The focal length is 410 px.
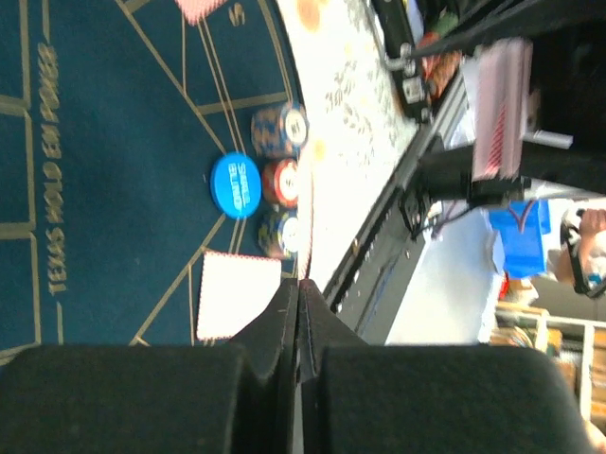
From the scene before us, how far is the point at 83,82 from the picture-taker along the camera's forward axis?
9.20 inches

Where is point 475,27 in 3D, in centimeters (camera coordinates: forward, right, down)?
(23.7, 10.1, -11.7)

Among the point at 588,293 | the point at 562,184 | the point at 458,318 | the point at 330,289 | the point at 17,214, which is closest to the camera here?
the point at 17,214

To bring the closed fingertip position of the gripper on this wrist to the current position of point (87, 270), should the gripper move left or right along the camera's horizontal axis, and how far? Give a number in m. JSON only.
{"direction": "left", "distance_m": 0.124}

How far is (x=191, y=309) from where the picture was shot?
0.958ft

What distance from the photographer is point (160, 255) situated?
273 mm

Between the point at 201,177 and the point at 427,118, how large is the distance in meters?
0.390

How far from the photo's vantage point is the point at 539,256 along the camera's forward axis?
986 mm

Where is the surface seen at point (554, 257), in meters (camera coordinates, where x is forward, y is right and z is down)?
(1.555, 0.975, 0.119)

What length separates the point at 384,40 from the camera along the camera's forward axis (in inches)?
20.68

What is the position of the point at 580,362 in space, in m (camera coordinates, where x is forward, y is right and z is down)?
(3.652, 2.548, 1.245)

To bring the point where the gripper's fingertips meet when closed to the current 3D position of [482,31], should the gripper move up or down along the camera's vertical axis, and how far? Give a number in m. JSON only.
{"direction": "up", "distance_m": 0.127}

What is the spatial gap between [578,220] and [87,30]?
1.655 meters

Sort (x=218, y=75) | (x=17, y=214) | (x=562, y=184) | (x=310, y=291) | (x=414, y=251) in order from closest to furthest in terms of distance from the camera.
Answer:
(x=310, y=291), (x=17, y=214), (x=562, y=184), (x=218, y=75), (x=414, y=251)

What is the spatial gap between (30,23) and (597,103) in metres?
0.306

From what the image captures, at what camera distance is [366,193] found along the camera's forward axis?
0.508 meters

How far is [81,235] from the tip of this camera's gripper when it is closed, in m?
0.151

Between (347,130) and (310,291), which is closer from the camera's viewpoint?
(310,291)

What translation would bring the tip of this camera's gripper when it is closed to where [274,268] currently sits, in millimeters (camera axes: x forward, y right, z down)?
(212, -25, 16)

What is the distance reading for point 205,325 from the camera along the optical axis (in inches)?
11.85

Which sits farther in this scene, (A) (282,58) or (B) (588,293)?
(B) (588,293)

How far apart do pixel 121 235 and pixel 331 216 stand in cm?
24.2

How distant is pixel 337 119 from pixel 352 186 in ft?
0.260

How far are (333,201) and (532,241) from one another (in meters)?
0.743

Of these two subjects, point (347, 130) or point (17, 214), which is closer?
point (17, 214)

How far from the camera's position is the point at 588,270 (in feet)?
4.959

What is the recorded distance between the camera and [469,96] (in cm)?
83.6
